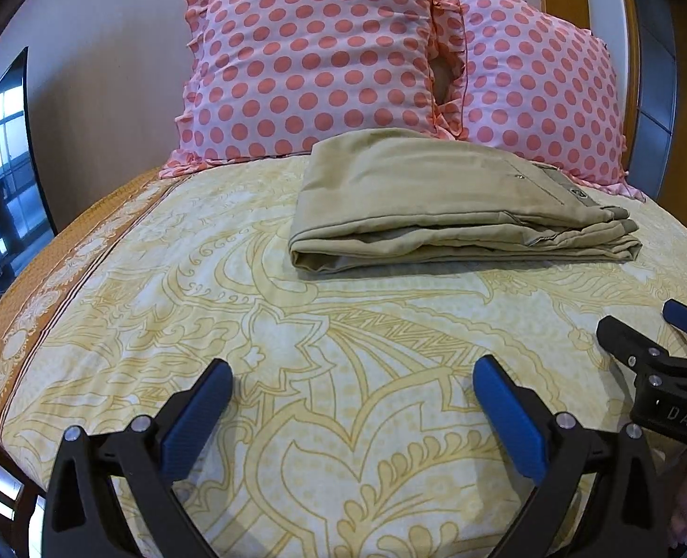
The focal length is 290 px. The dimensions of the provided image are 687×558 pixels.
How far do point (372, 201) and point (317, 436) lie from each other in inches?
6.28

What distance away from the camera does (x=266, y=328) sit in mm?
137

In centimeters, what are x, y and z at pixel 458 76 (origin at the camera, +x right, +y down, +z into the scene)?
(21.2, -38.4, 41.2)

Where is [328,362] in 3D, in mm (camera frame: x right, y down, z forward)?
(-7, 36, 120)

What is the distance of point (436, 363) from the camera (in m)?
0.12

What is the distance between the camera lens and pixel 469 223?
0.17 metres

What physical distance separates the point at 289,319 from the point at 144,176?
549 mm

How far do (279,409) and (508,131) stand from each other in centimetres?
49.2

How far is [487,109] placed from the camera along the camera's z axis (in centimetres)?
37.6

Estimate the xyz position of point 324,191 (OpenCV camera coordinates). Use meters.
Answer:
(-0.016, -0.073, 0.234)

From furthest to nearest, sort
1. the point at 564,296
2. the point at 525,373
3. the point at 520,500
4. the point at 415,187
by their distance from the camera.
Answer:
1. the point at 415,187
2. the point at 564,296
3. the point at 525,373
4. the point at 520,500

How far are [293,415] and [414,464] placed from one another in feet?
0.16

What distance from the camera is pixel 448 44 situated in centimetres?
37.5

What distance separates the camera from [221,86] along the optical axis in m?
0.35

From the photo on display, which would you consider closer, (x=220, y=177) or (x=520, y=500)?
(x=520, y=500)

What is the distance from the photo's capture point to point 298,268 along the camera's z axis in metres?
0.17

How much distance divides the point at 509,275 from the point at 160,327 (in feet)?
0.70

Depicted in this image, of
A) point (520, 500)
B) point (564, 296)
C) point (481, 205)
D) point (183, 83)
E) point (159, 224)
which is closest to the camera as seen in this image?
point (520, 500)

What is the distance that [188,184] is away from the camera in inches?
13.59

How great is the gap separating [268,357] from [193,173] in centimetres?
41.1

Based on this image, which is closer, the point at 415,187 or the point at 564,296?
the point at 564,296

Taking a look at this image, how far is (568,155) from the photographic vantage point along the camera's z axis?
0.35 m

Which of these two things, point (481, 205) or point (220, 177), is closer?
point (481, 205)
